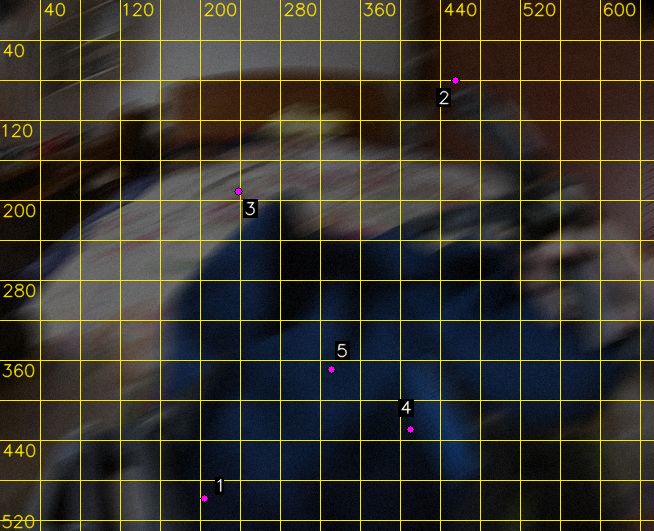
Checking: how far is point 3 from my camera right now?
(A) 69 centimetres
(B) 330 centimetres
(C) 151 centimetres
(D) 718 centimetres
A
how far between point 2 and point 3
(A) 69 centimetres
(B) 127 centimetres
B
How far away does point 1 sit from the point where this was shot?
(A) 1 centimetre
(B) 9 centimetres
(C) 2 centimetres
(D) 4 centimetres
B
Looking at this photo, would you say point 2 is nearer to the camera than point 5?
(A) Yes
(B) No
B
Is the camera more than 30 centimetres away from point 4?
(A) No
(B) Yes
A
